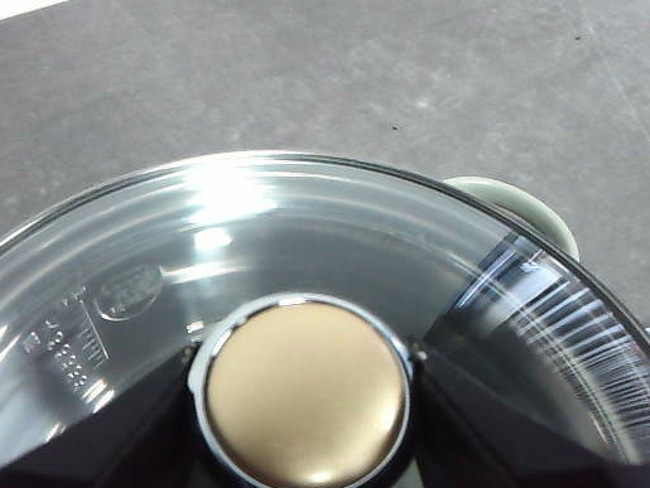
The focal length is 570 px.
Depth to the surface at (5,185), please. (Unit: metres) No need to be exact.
0.39 m.

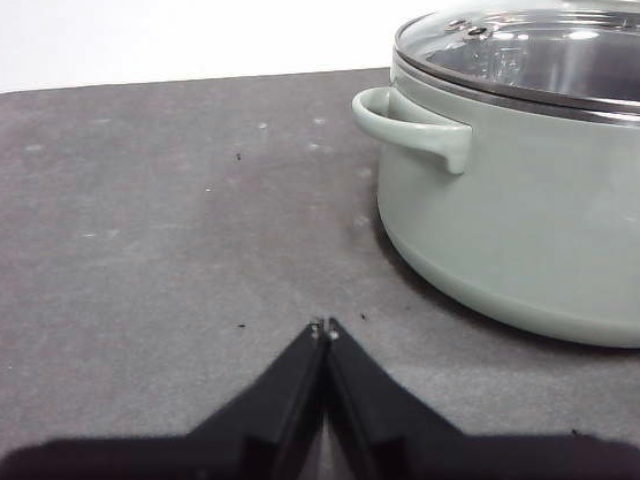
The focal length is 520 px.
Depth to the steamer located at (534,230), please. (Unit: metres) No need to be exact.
0.24 m.

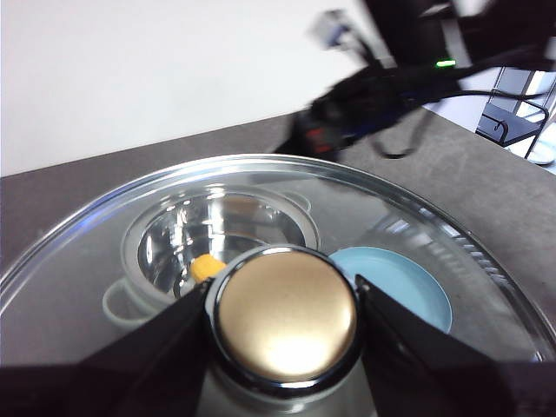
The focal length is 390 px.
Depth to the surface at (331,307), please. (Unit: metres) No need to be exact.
0.10 m.

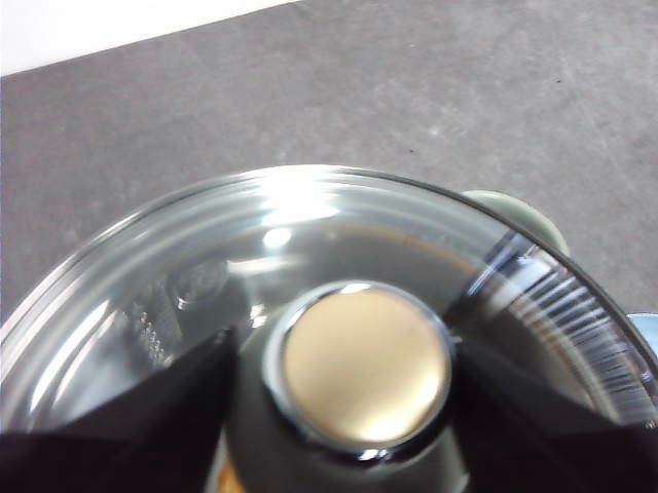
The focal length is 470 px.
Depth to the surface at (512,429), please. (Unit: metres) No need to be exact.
0.09 m.

